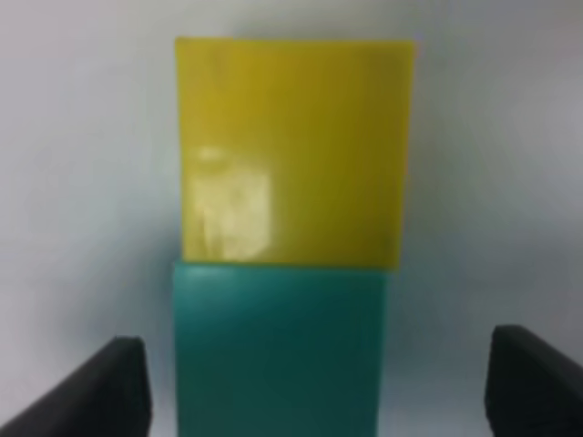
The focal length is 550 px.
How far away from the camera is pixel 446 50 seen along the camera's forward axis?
5.31 inches

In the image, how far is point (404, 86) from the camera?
0.100 m

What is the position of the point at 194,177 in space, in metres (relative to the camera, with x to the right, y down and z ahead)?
(-0.019, -0.008, 0.105)

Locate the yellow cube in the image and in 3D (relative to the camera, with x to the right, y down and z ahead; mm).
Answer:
(296, 151), at (1, -13, 104)

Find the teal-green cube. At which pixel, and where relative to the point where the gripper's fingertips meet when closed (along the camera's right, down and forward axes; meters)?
(278, 351), offset (-0.005, -0.004, -0.012)

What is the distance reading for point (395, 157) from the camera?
4.02 inches

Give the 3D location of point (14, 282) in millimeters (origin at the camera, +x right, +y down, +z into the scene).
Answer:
(-75, 17, 150)

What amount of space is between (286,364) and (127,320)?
0.060 metres

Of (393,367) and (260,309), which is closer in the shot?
(260,309)

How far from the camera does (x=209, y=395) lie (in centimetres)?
11.0

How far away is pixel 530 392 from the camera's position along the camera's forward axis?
10.0cm

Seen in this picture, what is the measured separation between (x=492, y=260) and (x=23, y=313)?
125 mm

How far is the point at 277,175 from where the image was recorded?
4.12 inches

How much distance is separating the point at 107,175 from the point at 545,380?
0.361 feet

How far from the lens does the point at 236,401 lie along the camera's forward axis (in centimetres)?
11.0

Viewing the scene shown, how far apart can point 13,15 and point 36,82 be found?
1.7 cm

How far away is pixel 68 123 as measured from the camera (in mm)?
143

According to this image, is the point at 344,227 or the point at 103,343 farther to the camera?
the point at 103,343
